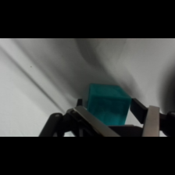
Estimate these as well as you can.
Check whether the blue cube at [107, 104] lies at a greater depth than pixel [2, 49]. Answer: No.
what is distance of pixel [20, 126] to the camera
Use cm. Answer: 19.8 centimeters.
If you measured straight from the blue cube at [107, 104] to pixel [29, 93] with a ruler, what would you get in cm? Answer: 14.3 centimeters.
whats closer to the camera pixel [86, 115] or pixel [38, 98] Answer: Pixel [86, 115].
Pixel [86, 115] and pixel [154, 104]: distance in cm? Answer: 15.5 centimeters.
